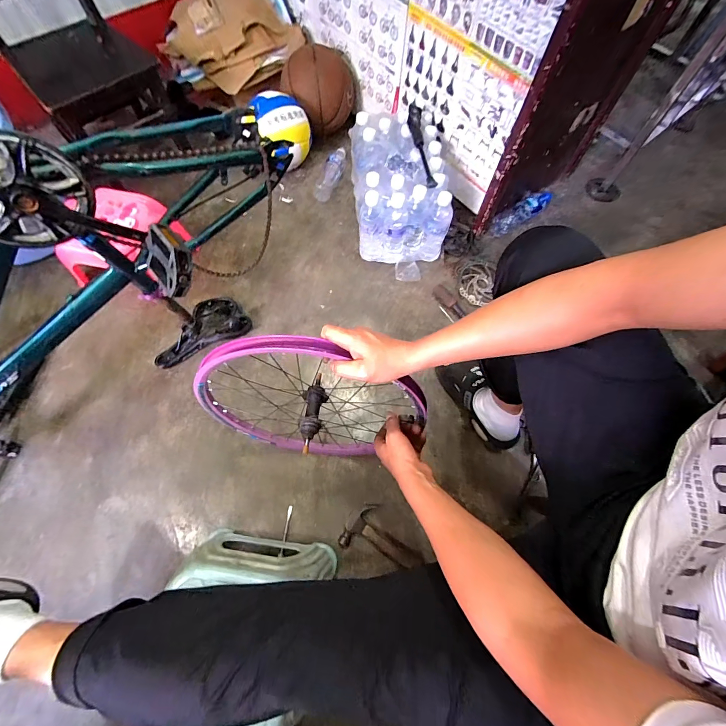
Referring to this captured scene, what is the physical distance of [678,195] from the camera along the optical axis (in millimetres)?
1176

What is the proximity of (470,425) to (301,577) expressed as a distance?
1.636 feet

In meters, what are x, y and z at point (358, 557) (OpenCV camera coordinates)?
(-0.009, 0.408, 0.736)

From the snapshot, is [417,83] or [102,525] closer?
[102,525]

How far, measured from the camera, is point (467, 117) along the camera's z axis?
36.31 inches

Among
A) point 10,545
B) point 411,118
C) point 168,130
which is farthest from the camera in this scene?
point 411,118

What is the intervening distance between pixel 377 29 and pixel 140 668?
57.01 inches

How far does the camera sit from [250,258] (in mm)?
1080

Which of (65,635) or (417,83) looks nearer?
(65,635)

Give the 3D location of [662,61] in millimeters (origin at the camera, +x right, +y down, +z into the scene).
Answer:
(1053, -1058, 1231)

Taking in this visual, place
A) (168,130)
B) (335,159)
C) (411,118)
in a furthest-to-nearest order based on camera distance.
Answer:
(335,159) → (411,118) → (168,130)

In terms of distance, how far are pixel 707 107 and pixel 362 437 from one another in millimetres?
1794

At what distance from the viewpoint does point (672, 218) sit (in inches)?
45.16

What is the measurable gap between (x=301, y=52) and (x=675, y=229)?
1298 mm

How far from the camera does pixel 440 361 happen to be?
1.540 ft

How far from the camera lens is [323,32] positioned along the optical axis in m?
1.155

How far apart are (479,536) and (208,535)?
60.4 cm

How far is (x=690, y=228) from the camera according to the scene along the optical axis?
115.5 centimetres

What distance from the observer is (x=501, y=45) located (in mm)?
751

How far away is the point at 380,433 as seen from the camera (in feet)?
2.130

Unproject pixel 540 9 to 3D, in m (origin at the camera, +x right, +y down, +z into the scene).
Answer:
(0.335, -0.666, 0.660)

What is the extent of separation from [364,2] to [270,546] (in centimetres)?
138.2

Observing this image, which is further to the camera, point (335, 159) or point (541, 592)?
point (335, 159)
